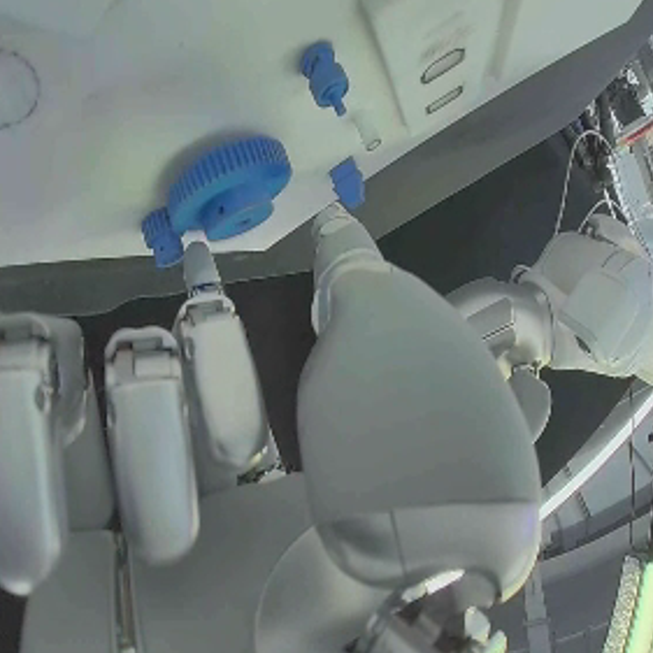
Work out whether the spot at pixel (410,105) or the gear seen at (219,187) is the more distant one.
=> spot at pixel (410,105)
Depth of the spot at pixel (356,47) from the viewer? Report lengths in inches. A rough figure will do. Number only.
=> 4
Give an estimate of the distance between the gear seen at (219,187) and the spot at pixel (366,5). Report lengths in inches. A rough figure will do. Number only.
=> 3
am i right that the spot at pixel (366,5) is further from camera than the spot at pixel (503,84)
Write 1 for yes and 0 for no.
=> 0
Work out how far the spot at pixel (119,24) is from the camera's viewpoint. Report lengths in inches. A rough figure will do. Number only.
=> 2
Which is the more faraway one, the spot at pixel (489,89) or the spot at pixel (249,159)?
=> spot at pixel (489,89)
